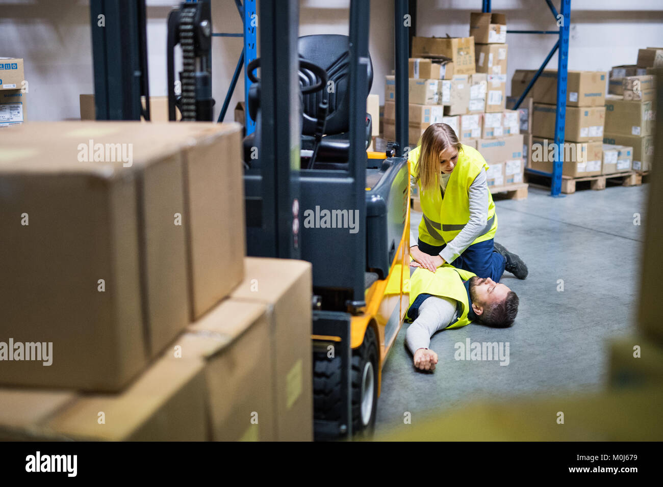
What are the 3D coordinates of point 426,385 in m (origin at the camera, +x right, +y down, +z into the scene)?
(0.53, 0.80, 3.74)

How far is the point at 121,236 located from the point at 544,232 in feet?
21.2

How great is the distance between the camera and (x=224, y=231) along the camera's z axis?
178 centimetres

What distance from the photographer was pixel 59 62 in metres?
7.46

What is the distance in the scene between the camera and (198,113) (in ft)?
7.39

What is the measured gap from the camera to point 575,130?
8.92 meters

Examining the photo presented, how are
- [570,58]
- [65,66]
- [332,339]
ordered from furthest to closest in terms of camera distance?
[570,58], [65,66], [332,339]

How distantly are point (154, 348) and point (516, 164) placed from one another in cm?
788

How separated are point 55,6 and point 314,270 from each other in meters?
6.03

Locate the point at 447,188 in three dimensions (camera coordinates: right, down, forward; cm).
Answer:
(84, -40, 480)

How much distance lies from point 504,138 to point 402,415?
587 centimetres

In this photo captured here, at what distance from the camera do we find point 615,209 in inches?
324

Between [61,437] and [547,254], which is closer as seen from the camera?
[61,437]

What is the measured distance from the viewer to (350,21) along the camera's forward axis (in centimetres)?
273

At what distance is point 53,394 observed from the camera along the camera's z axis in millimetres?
1369

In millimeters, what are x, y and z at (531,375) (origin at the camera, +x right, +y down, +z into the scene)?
(1163, 768, 3861)

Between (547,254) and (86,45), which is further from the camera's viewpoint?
(86,45)

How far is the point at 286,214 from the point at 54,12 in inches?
243

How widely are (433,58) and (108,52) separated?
20.3 ft

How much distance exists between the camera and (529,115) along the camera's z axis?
959 centimetres

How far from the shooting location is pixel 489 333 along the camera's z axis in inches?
177

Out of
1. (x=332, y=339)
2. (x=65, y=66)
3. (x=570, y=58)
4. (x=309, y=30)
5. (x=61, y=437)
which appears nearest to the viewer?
(x=61, y=437)
